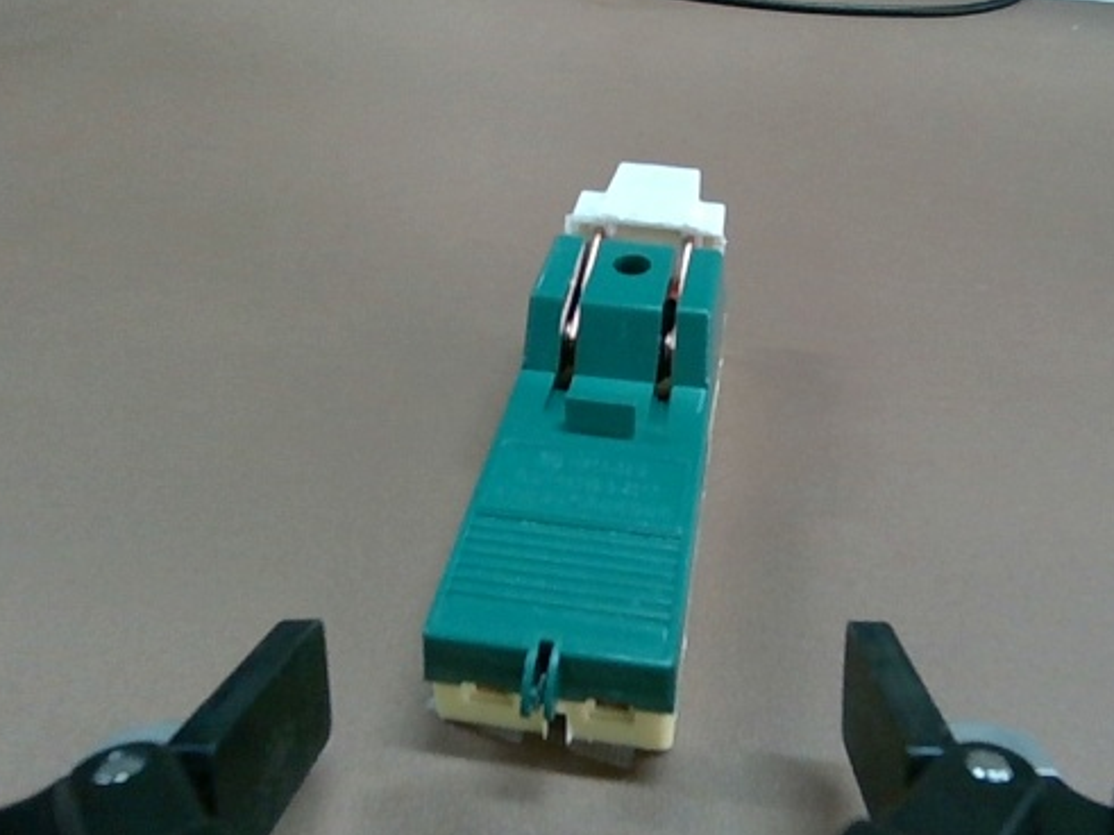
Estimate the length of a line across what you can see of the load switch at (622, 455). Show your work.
Real size: about 4.3 cm
Edge pixels: (494, 440), (705, 466)
Size in pixels = sqrt((705 - 494)^2 + (466 - 440)^2) = 213 px
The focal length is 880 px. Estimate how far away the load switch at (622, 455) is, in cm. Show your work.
Distance from the camera = focal length * real size / size in pixels = 880 * 4.3 / 213 = 17.8 cm
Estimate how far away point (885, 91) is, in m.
0.419
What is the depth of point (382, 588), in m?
0.186
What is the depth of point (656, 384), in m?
0.196
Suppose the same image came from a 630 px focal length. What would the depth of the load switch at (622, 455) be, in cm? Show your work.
Distance from the camera = focal length * real size / size in pixels = 630 * 4.3 / 213 = 12.7 cm
